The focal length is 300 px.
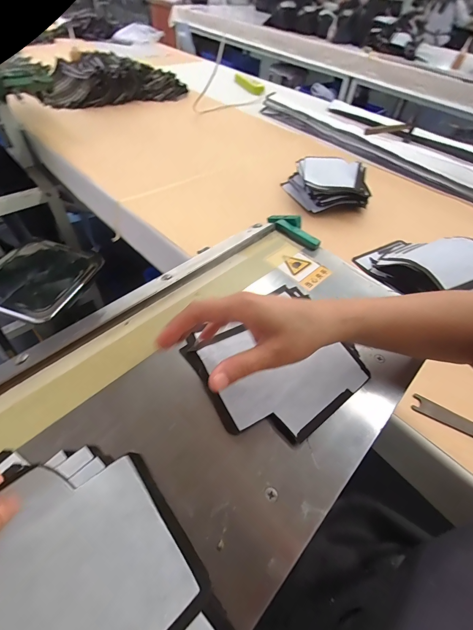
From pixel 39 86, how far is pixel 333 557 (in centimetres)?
132.1

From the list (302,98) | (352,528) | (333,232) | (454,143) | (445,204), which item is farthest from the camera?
(302,98)

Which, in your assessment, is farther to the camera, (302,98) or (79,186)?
(302,98)

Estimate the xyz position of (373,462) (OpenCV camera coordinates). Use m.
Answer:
(0.215, 0.232, 0.476)

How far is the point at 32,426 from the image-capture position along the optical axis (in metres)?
0.278

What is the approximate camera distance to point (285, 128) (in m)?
1.247

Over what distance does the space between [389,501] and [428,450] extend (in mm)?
104

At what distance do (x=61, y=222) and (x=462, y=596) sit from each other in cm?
127.9

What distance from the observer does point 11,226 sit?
61.65 inches

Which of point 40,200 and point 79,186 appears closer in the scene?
point 79,186

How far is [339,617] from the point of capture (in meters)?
0.336

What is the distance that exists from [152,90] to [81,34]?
1329 millimetres

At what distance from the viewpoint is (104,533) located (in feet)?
0.699

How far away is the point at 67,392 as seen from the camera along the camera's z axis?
0.299 metres

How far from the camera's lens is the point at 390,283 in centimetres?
62.1

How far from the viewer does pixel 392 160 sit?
1017mm

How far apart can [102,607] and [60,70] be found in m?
1.769

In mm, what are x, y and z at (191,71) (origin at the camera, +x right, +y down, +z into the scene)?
(-197, -1082, 1321)

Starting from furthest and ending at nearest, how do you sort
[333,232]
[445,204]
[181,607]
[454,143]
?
[454,143], [445,204], [333,232], [181,607]

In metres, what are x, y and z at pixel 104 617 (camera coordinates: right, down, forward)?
(-0.084, 0.193, 0.196)

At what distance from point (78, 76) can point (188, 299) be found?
138.0 cm

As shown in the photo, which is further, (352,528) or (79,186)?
(79,186)

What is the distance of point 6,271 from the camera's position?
940 mm
